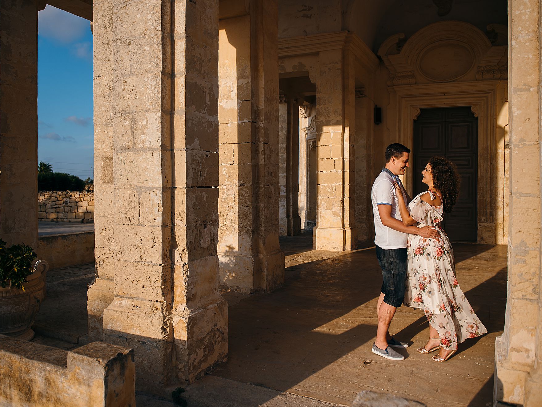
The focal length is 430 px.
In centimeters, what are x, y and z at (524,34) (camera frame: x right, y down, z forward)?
(140, -93, 241)

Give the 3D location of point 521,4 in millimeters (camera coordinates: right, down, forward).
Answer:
(1386, -1102, 2416)

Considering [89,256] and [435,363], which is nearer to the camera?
[435,363]

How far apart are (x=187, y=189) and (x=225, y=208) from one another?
8.59ft

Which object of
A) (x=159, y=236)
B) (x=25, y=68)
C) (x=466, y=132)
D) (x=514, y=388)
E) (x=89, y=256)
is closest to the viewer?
(x=514, y=388)

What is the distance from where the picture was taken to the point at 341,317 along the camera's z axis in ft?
14.4

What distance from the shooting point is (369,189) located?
10.5 metres

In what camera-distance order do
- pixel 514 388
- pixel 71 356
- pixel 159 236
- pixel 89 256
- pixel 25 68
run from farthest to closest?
1. pixel 89 256
2. pixel 25 68
3. pixel 159 236
4. pixel 514 388
5. pixel 71 356

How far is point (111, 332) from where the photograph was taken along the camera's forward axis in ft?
9.97

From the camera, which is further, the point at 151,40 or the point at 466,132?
the point at 466,132

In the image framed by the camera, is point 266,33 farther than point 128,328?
Yes

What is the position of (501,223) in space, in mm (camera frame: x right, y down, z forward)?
(5118, 451, 9670)

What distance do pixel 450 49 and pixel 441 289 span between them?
8.57m

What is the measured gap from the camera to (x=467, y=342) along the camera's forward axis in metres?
3.68

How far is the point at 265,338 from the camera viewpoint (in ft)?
12.3

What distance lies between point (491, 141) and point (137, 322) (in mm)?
9313

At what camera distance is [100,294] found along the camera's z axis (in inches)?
143

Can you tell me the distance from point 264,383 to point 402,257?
136 cm

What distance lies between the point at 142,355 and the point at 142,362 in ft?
0.16

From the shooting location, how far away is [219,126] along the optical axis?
5.59 metres

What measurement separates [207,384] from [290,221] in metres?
9.19

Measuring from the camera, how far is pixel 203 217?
313 centimetres

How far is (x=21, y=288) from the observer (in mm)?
3776
